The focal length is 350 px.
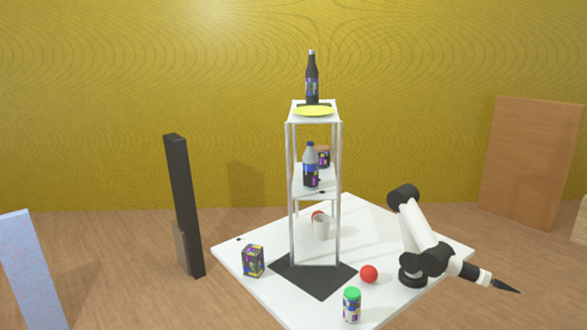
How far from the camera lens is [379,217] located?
6.174 ft

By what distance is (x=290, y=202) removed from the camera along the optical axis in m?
1.402

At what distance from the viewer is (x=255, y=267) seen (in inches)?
56.35

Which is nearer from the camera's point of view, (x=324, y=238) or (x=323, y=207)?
(x=324, y=238)

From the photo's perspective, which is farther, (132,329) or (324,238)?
(132,329)

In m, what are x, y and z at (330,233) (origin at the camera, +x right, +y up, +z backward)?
(0.184, -0.339, -1.739)

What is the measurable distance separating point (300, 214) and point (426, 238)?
865 millimetres

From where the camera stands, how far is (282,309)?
1291 millimetres

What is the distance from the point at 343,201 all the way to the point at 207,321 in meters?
1.327

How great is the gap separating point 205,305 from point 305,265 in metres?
1.439

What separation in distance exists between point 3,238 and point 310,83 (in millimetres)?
1970

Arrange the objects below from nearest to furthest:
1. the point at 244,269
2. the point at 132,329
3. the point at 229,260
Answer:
the point at 244,269 < the point at 229,260 < the point at 132,329

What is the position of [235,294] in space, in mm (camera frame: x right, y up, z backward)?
(-449, -1001, -2714)

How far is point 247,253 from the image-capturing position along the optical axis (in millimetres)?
1421

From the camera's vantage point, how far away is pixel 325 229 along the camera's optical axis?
1.646 m

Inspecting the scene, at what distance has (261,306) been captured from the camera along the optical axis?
101.98 inches

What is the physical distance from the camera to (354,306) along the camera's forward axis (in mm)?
1184
